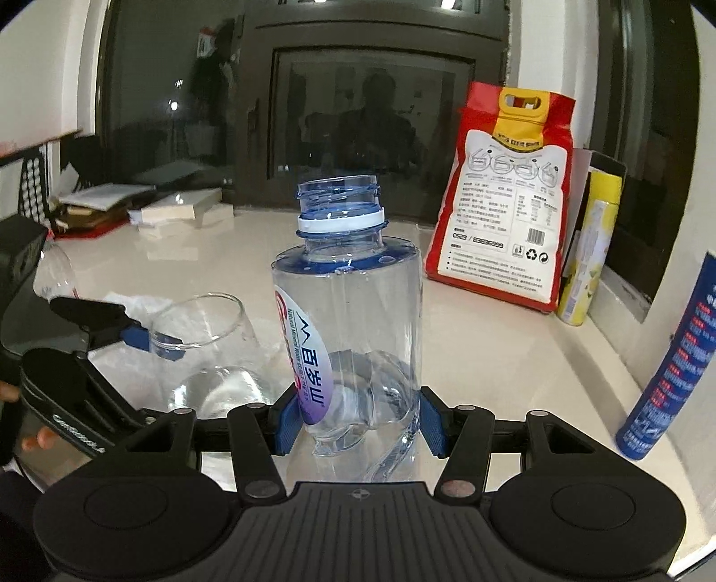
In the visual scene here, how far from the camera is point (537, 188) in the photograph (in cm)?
43.2

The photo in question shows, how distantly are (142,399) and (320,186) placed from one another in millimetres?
306

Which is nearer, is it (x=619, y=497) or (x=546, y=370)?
(x=619, y=497)

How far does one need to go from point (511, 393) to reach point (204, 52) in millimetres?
1148

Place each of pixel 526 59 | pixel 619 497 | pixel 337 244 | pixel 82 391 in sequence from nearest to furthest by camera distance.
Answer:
pixel 619 497 < pixel 337 244 < pixel 82 391 < pixel 526 59

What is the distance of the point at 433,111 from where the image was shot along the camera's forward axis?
74.0 centimetres

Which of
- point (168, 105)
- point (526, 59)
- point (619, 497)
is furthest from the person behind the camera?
point (168, 105)

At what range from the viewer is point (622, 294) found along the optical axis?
0.43 metres

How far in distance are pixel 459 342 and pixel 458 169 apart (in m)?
0.30

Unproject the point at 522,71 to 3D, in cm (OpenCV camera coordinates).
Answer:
(38.1, -57.2, 56.7)

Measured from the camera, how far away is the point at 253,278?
1.725 ft

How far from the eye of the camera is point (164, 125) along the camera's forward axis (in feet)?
2.71

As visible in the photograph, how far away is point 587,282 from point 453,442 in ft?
1.53

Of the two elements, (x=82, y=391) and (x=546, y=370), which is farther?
(x=546, y=370)

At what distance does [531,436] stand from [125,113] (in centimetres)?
137.0

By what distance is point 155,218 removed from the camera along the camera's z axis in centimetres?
68.0

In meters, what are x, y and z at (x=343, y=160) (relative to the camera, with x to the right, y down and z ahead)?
(-0.049, -0.413, 0.839)

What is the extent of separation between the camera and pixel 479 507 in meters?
0.05

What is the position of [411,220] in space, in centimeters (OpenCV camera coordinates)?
(13.7, -25.6, 89.6)

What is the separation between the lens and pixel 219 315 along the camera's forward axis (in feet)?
0.73

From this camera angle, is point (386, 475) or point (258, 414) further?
point (386, 475)

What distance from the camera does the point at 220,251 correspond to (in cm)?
62.4

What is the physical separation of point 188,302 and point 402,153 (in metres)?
0.76
